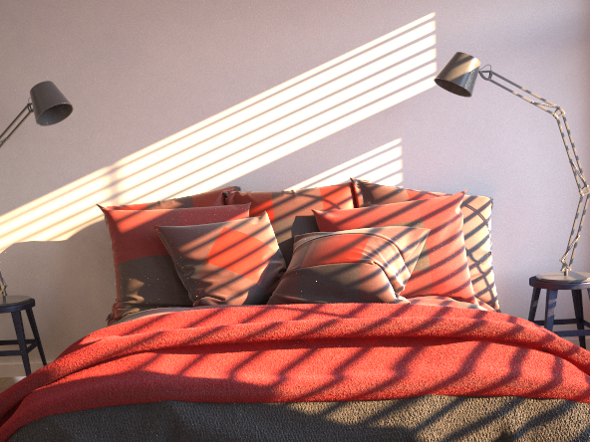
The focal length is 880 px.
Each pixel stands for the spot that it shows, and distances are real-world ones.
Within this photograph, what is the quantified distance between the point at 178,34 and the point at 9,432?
2684 mm

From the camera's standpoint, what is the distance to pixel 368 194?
4635 mm

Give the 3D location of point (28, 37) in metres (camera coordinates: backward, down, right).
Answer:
(-4.79, -1.01, -1.46)

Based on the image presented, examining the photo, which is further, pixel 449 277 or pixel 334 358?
pixel 449 277

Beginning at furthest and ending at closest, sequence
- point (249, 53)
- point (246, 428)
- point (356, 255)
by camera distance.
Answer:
point (249, 53) > point (356, 255) > point (246, 428)

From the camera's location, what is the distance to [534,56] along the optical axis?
191 inches

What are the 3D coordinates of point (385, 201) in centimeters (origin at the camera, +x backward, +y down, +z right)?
(-457, -10, 45)

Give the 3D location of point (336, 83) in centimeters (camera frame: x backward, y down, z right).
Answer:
(-483, -74, 22)

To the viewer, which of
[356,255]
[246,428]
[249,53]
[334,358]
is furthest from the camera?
[249,53]

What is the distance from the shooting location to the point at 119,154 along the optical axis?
4851mm

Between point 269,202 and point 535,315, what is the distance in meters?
1.62

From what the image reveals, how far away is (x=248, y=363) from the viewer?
2.88 m

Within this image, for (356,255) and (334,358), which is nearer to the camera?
(334,358)

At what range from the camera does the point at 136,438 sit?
8.60ft

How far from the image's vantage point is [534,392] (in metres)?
2.71

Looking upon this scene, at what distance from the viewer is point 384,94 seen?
484 centimetres

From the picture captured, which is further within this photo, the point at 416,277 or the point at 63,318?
the point at 63,318

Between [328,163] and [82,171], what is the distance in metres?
1.36

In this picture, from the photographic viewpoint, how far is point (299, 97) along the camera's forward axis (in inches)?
190

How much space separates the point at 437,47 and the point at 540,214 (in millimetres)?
1056

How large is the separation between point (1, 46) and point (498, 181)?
9.20 ft

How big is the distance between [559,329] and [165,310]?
230 cm

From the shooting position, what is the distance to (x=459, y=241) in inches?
167
